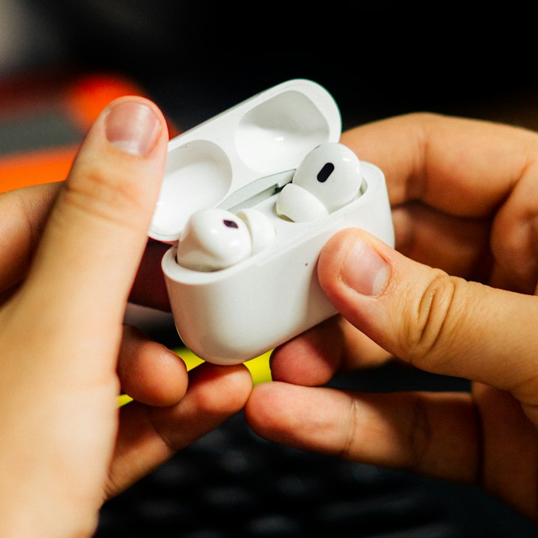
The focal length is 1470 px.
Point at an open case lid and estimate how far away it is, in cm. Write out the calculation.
Location: (244, 153)
Endpoints: (149, 229), (329, 94)
Size in the image = √((329 - 149)² + (229 - 94)²) = 225 px
Actual size ≈ 5.6 cm
Distance = focal length × actual size / size in the image = 1470 × 5.6 / 225 = 36.6 cm
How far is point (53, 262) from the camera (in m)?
0.313
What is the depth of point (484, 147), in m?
0.412
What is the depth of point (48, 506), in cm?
29.9
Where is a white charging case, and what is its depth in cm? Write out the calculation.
Location: (248, 183)
Endpoints: (223, 364), (289, 82)
Size in the image = √((289 - 223)² + (364 - 82)²) = 290 px
Actual size ≈ 7.0 cm
Distance = focal length × actual size / size in the image = 1470 × 7.0 / 290 = 35.5 cm
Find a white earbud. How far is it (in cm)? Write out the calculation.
Location: (222, 238)
Endpoints: (177, 251), (271, 225)
Size in the image = √((271 - 177)² + (251 - 225)²) = 98 px
Actual size ≈ 2.2 cm
Distance = focal length × actual size / size in the image = 1470 × 2.2 / 98 = 33.0 cm
